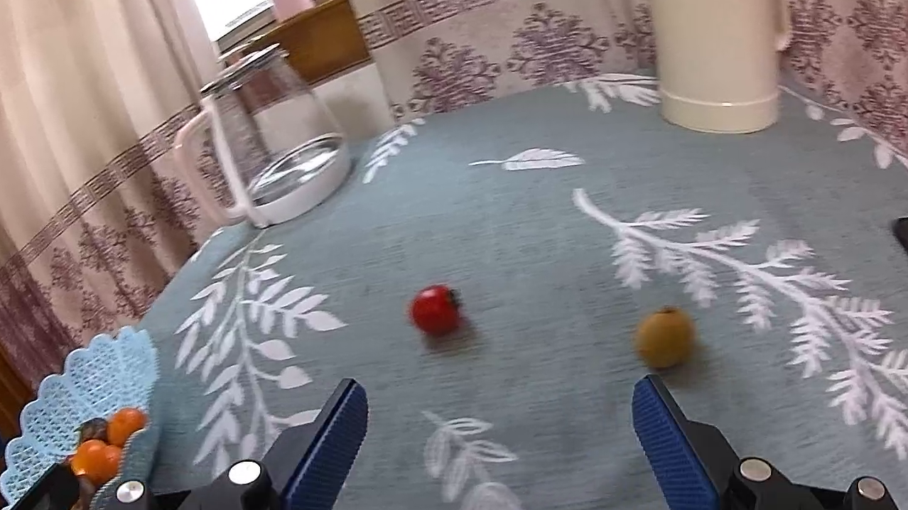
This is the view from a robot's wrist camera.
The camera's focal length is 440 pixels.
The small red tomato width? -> 2.9 centimetres
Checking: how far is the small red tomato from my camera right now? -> 24.2 centimetres
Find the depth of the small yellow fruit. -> 18.4 centimetres
